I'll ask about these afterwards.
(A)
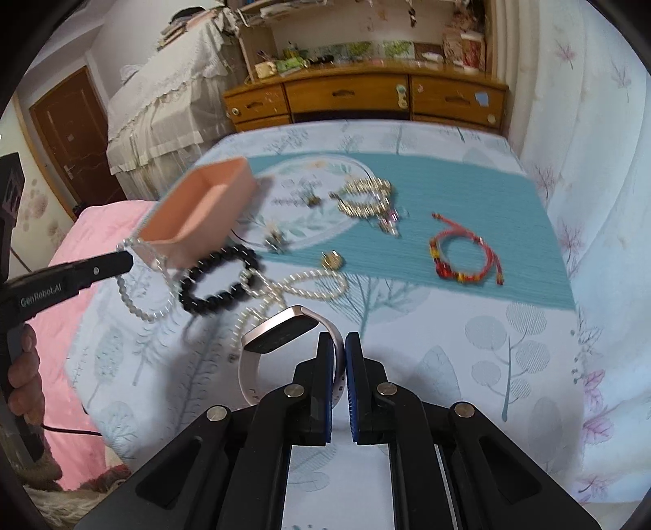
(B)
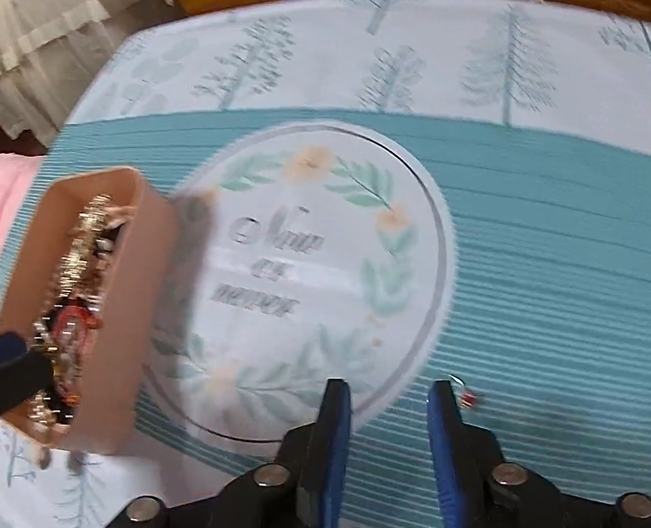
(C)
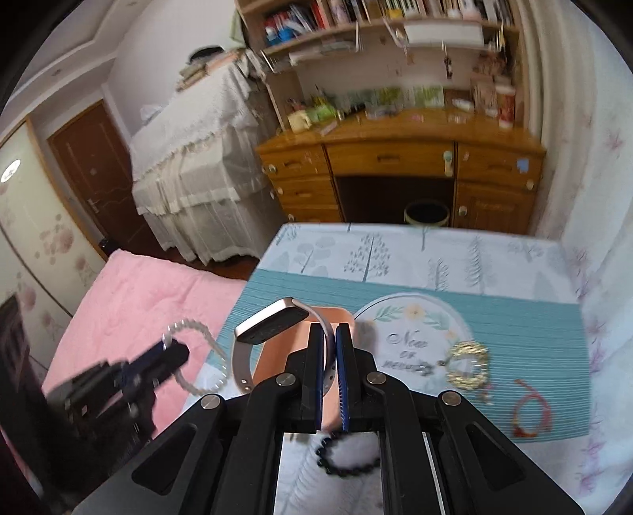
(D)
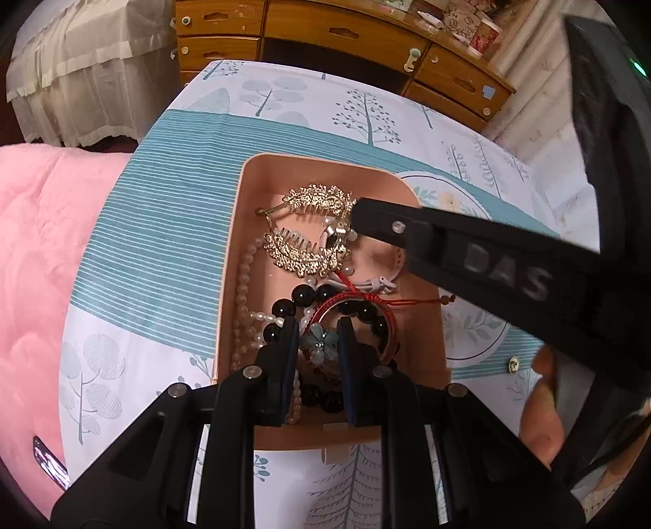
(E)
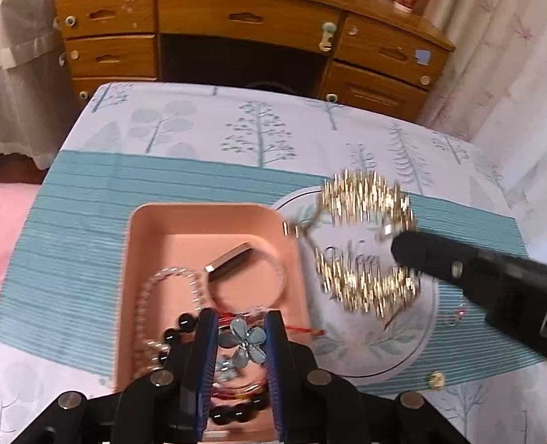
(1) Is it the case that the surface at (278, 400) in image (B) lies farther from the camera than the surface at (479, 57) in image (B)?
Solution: nope
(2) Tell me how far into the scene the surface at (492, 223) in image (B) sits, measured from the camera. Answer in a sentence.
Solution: In camera coordinates, the surface at (492, 223) in image (B) has a depth of 20.8 centimetres.
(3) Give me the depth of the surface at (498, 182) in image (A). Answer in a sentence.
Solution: The surface at (498, 182) in image (A) has a depth from the camera of 26.8 centimetres.
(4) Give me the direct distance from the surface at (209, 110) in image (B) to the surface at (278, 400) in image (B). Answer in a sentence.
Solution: As the crow flies, the surface at (209, 110) in image (B) to the surface at (278, 400) in image (B) is 23.3 centimetres.
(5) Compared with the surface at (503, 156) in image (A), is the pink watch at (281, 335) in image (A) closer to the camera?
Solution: yep
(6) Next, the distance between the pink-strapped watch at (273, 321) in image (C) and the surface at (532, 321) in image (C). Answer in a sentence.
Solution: The 3D distance between the pink-strapped watch at (273, 321) in image (C) and the surface at (532, 321) in image (C) comes to 39.8 centimetres.
